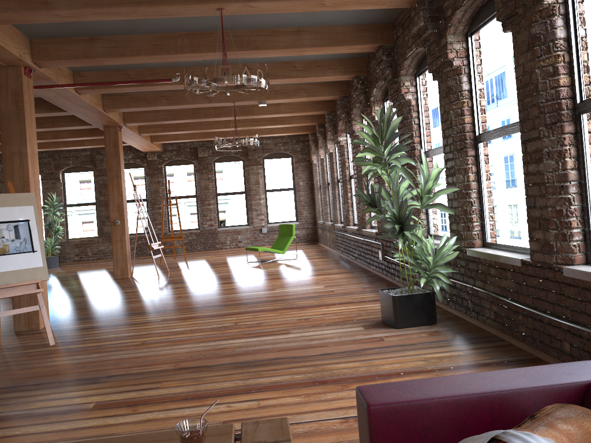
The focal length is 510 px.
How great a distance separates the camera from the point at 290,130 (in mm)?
13609

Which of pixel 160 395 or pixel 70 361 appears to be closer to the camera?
pixel 160 395

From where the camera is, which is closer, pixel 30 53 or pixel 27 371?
pixel 27 371

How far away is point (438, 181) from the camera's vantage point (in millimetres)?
5804

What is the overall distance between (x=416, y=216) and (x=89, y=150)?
38.0ft

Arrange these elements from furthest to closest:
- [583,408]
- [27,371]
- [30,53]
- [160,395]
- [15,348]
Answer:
[30,53]
[15,348]
[27,371]
[160,395]
[583,408]

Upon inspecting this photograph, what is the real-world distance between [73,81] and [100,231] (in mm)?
8446

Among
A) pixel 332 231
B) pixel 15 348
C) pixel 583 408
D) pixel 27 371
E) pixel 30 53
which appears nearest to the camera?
pixel 583 408

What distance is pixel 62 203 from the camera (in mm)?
14390

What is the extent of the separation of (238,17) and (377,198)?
263cm

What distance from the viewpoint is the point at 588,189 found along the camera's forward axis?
3.27m

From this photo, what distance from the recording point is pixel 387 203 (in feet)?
15.8

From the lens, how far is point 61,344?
5156mm

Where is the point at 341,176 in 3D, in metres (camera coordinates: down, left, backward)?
(-0.46, -0.98, -10.74)

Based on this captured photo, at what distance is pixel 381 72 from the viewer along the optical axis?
6.54m

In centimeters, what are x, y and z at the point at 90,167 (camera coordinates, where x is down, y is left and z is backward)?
(-89, 599, -1493)

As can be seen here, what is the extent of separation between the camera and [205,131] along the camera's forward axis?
1213 cm

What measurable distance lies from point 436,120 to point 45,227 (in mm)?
12112

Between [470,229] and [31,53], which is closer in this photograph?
[470,229]

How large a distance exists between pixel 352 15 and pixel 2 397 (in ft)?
16.7

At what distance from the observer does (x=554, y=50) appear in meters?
3.34

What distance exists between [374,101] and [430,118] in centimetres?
184

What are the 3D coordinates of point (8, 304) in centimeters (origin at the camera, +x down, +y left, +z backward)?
(168, 450, -802)
